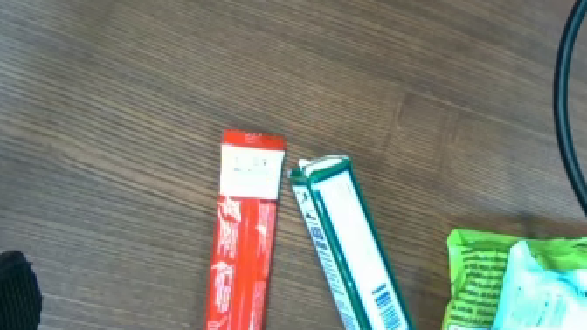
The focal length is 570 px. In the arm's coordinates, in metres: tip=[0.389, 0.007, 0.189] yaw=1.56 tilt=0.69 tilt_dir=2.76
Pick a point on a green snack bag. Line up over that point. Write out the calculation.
Green snack bag: at (479, 248)
Spot straight below the gripper: (204, 216)
Gap right in the image ≈ 0.145 m
Gap up in the image ≈ -0.016 m
Image right, in the arm's axes = (cos(yaw), sin(yaw)) = (cos(1.56), sin(1.56)) = (0.011, 1.000)
Image up, in the arm's axes = (-sin(yaw), cos(yaw)) = (-1.000, 0.011)
Move = gap right × image right + gap up × image up = 0.145 × (0.011, 1.000) + (-0.016) × (-1.000, 0.011) = (0.018, 0.145) m
Goal = tip + move = (0.389, 0.007) + (0.018, 0.145) = (0.407, 0.152) m
Distance to move = √(0.018² + 0.145²) = 0.146 m
Lined up before moving (within 0.02 m)? 0.146 ≥ 0.02, so no
